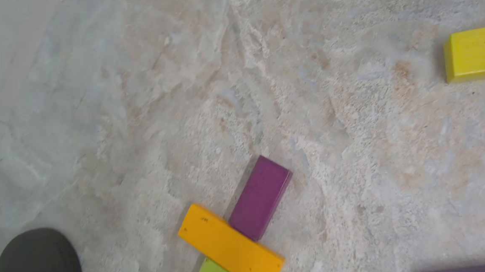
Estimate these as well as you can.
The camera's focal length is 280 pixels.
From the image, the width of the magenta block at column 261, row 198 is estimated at 3.0 cm.
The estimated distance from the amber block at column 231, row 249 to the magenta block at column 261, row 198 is 4.5 cm.
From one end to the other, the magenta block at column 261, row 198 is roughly 5.9 cm.
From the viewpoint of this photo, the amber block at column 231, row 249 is 22.6 cm away.
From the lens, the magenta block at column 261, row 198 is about 22.4 cm away.
